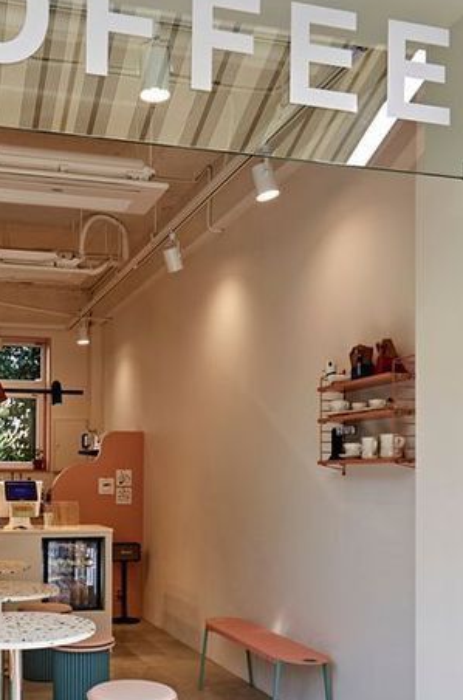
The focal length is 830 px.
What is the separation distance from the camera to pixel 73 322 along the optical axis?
35.8ft

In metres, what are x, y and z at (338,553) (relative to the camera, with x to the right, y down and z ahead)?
(0.63, 1.23, 5.01)

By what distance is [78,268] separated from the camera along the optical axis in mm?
7577

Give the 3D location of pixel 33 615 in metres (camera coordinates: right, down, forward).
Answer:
(-0.98, 1.31, 3.90)

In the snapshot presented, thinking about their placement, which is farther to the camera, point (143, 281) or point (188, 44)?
point (143, 281)

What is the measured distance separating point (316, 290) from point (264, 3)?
273cm

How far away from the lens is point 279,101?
291 cm

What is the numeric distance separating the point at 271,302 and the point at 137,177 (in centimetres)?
138

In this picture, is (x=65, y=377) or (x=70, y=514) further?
(x=65, y=377)

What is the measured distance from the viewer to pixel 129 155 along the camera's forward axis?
18.2 feet

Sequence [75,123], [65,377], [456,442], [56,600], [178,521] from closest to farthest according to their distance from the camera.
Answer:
1. [75,123]
2. [456,442]
3. [56,600]
4. [178,521]
5. [65,377]

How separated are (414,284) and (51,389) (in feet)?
24.3

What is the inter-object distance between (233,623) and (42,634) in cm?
272

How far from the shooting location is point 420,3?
3310mm

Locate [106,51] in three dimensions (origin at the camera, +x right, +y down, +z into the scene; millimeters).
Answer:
(-405, -918, 2694)

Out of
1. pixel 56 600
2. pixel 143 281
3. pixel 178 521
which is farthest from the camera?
pixel 143 281

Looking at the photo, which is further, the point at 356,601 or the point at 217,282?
the point at 217,282

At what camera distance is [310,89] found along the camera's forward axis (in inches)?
115

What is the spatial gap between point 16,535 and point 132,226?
330 centimetres

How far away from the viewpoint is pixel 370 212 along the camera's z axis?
497 cm

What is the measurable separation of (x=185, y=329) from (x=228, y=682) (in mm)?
3292

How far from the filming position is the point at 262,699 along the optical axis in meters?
5.58

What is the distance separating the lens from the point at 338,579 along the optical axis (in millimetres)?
4987
